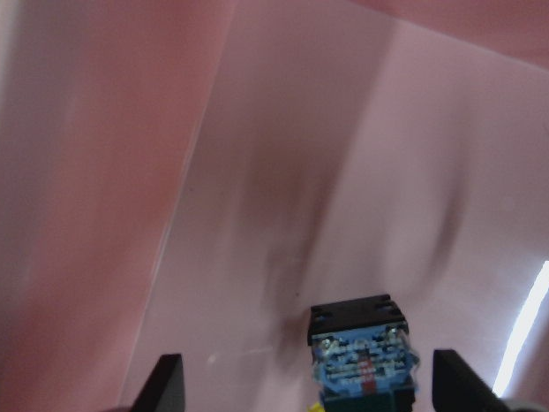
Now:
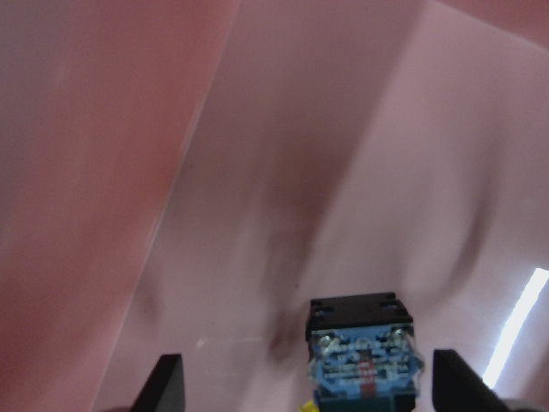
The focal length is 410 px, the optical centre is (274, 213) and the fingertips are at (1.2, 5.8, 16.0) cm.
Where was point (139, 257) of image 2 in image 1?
[148, 276]
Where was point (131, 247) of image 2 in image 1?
[140, 266]
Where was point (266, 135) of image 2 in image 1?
[259, 154]
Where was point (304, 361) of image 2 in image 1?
[308, 365]
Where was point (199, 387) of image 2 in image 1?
[212, 400]
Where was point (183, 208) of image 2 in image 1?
[186, 228]
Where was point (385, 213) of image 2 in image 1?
[373, 220]
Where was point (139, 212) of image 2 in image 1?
[145, 235]
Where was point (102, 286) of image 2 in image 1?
[116, 304]
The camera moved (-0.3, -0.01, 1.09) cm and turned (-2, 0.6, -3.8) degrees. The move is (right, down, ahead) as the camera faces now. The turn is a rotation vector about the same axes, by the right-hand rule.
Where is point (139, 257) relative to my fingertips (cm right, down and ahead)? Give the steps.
In image 1: (148, 276)
Lens distortion: small
Corrected for the turn = (148, 276) rotated by (2, -0.6, 3.8) degrees = (140, 253)
Parallax in y = 253 - 257 = -4 px, too small to triangulate
Estimated depth ~ 15.7 cm
Right of the camera = (x - centre x) * depth / focal length = (139 - 274) * 15.7 / 410 = -5.2 cm
Down from the camera = (y - centre y) * depth / focal length = (257 - 213) * 15.7 / 410 = 1.7 cm
Offset = (right, down, depth) - fingertips = (-5.2, 1.7, 15.7) - (1.2, 5.8, 16.0) = (-6.4, -4.1, -0.3) cm
Between the fingers? no
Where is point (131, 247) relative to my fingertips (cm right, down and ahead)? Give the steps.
In image 1: (140, 266)
Lens distortion: small
Corrected for the turn = (140, 266) rotated by (2, -0.6, 3.8) degrees = (133, 243)
Parallax in y = 243 - 247 = -4 px, too small to triangulate
Estimated depth ~ 15.1 cm
Right of the camera = (x - centre x) * depth / focal length = (131 - 274) * 15.1 / 410 = -5.3 cm
Down from the camera = (y - centre y) * depth / focal length = (247 - 213) * 15.1 / 410 = 1.3 cm
Offset = (right, down, depth) - fingertips = (-5.3, 1.3, 15.1) - (1.2, 5.8, 16.0) = (-6.5, -4.5, -0.9) cm
Between the fingers? no
